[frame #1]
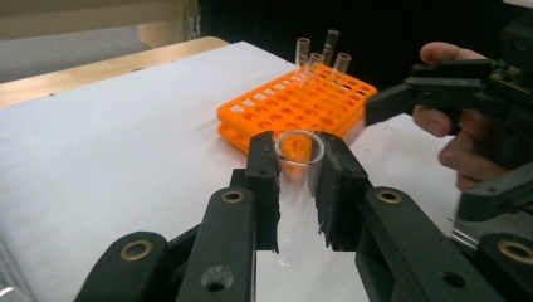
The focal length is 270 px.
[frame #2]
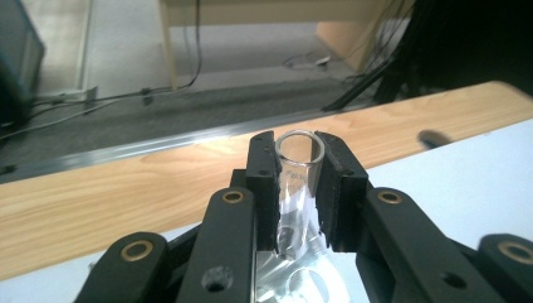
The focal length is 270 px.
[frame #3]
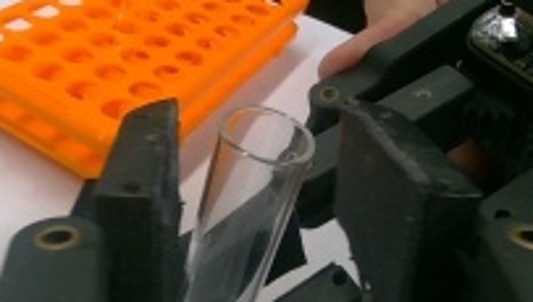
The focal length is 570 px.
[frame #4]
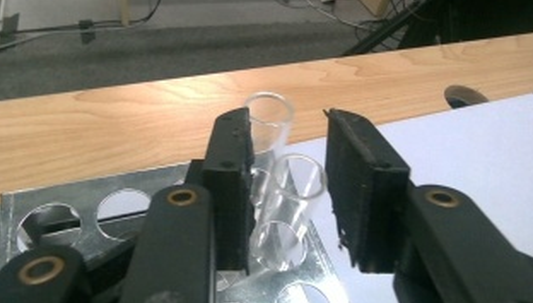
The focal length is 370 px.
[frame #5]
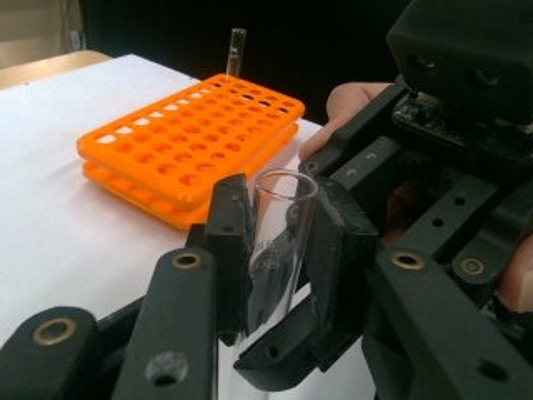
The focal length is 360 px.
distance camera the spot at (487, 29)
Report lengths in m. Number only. 0.096
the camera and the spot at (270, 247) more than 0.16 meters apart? No
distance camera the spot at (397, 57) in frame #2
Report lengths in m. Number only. 1.293
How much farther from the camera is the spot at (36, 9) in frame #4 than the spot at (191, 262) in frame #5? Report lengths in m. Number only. 1.313
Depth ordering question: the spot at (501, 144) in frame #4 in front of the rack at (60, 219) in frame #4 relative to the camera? No
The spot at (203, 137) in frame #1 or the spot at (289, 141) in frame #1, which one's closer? spot at (289, 141) in frame #1
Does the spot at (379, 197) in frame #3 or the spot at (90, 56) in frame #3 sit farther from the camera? spot at (90, 56) in frame #3
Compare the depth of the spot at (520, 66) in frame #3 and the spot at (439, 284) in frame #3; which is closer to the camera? spot at (439, 284) in frame #3
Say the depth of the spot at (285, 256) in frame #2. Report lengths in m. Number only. 0.105
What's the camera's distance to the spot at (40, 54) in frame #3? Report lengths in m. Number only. 0.287
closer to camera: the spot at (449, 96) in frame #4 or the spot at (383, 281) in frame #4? spot at (383, 281) in frame #4
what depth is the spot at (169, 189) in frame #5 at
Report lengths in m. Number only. 0.266
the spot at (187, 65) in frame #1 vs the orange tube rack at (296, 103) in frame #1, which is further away spot at (187, 65) in frame #1
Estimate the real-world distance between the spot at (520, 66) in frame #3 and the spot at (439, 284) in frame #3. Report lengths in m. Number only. 0.069
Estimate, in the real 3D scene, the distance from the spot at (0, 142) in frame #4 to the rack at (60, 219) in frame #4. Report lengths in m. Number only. 0.163
